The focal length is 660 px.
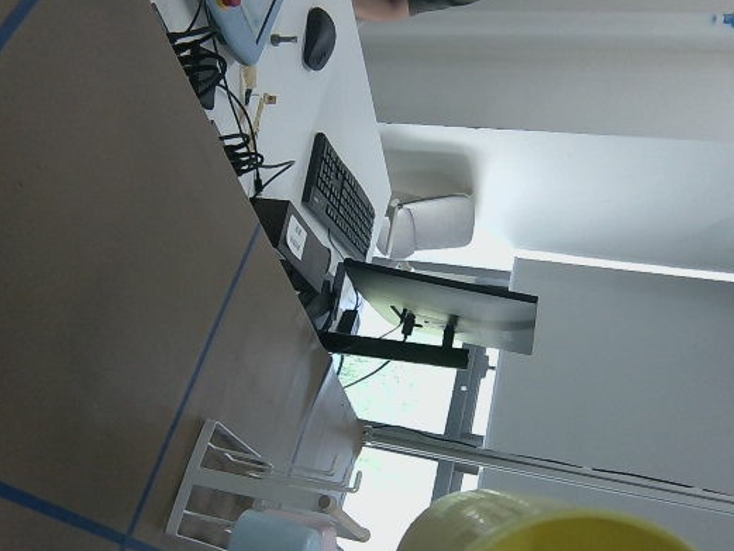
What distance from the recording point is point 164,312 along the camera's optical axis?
0.651m

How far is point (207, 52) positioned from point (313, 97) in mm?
513

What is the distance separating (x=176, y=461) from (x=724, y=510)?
109.9 cm

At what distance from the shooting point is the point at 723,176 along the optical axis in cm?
227.7

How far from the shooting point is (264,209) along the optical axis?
3.321 ft

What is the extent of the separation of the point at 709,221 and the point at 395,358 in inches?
69.69

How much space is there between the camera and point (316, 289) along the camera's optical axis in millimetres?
1172

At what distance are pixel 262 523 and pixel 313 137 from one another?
0.768 meters

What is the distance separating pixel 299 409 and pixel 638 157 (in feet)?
5.676

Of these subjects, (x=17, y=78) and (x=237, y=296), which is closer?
(x=17, y=78)

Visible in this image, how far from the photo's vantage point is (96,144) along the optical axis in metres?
0.529

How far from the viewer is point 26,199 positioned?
464mm

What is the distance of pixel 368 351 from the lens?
4.272 feet

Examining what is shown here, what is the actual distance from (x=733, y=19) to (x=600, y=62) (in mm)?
420

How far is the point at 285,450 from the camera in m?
1.027

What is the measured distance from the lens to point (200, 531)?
773 millimetres

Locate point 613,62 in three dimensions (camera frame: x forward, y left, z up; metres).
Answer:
(2.332, -0.858, 0.741)

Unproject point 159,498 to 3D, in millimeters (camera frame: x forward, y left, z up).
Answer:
(682, 220, -236)

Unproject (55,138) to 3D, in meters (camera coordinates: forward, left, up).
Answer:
(0.485, 0.231, 0.101)

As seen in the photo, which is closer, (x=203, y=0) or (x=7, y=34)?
(x=7, y=34)

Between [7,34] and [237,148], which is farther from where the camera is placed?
[237,148]

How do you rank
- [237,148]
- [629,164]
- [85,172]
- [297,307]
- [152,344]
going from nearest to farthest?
1. [85,172]
2. [152,344]
3. [237,148]
4. [297,307]
5. [629,164]

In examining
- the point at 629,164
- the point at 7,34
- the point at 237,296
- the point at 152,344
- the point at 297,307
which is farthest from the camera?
the point at 629,164
